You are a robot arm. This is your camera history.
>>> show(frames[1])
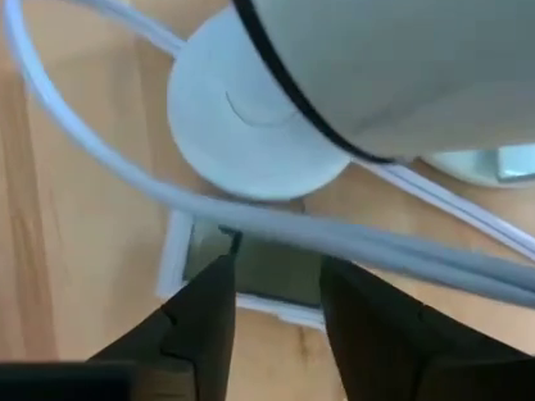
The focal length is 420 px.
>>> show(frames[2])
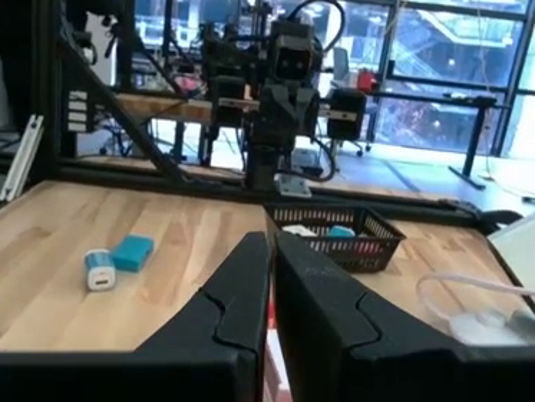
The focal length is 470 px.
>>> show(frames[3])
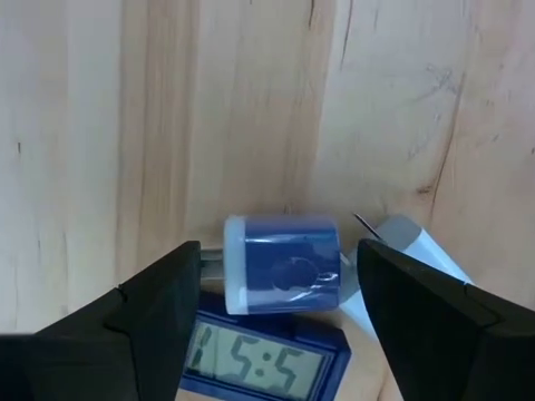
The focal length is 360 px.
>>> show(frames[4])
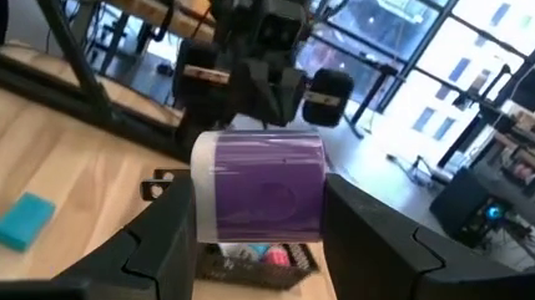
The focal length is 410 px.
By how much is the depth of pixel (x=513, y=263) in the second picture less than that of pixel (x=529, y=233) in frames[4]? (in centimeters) 283.2 cm.
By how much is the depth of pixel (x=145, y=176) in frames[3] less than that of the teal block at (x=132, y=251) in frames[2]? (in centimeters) 39.7 cm.
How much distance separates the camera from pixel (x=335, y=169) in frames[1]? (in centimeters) ~13.7 cm.
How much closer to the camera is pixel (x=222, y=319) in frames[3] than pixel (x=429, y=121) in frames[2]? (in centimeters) 443.8 cm.
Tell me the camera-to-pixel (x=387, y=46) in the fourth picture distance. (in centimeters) ~455.0 cm.
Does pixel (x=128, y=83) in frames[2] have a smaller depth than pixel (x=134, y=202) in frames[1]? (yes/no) No.
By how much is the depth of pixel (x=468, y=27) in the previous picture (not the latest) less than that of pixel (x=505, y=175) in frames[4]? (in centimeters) 347.3 cm.
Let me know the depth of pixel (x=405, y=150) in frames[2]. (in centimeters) ~461.9 cm.
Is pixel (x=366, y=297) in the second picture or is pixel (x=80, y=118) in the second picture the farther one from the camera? Pixel (x=80, y=118) in the second picture.
